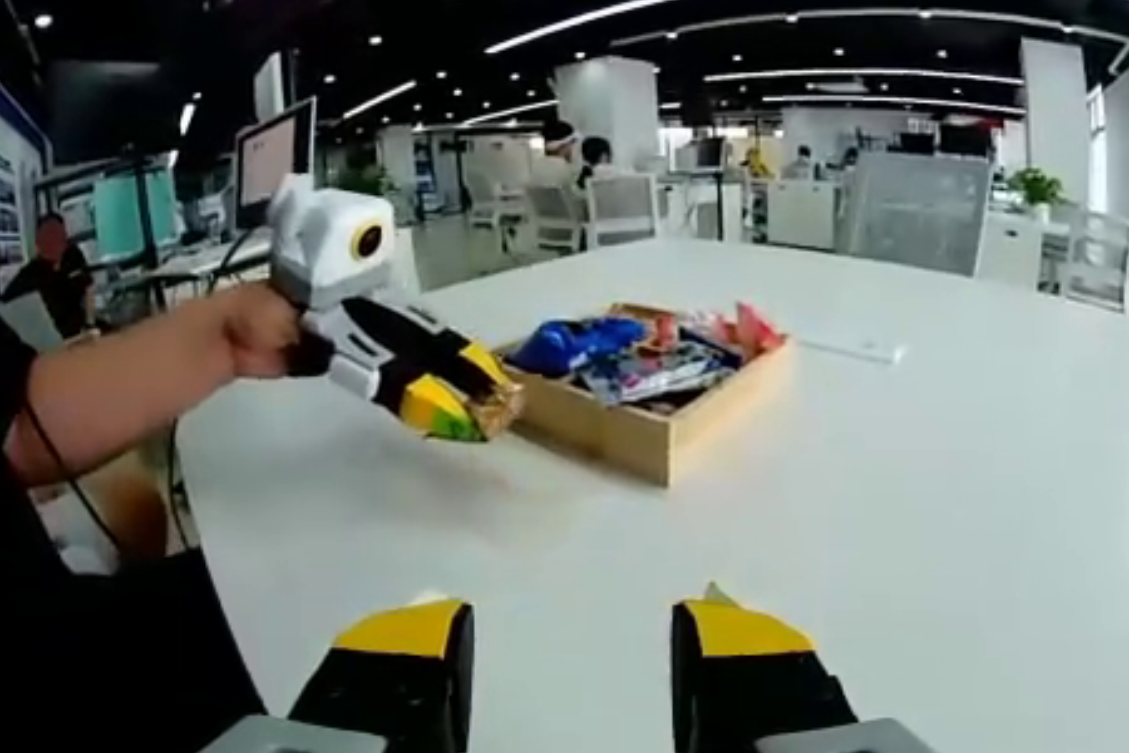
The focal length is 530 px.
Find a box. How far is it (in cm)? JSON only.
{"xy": [628, 440], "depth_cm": 33.3}
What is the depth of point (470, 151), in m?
4.920
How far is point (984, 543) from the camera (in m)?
0.220
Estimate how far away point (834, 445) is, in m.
0.343
